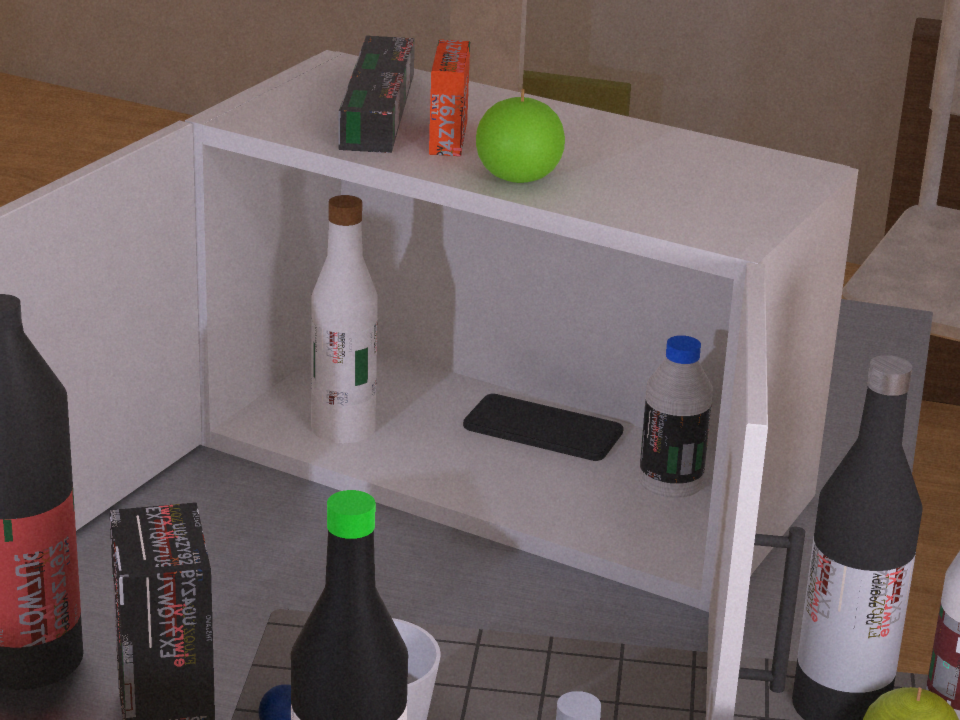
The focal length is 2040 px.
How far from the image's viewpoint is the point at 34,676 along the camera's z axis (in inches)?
61.94

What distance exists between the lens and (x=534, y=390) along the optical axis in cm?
199.0

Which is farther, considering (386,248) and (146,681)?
(386,248)

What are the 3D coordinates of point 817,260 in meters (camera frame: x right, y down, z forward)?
(0.280, -0.083, 1.693)

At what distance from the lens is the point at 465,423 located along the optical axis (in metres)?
1.93

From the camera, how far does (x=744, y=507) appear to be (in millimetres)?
1358

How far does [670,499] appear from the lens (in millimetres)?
1830

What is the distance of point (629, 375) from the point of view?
1.93 metres

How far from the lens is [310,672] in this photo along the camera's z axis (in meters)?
1.29

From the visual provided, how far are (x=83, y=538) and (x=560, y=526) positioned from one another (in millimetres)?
415

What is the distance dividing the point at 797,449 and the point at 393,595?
378 millimetres

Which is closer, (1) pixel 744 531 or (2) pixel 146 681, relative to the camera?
(1) pixel 744 531

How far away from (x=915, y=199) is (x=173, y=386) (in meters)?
1.98

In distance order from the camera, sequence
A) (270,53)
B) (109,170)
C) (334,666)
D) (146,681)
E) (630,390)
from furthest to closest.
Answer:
(270,53), (630,390), (109,170), (146,681), (334,666)

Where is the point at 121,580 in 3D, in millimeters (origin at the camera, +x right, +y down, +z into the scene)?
(-251, 154, 1427)

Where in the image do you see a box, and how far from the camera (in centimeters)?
(376,95), 174.4 centimeters

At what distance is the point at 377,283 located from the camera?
6.671ft

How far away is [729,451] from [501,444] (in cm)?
38.1
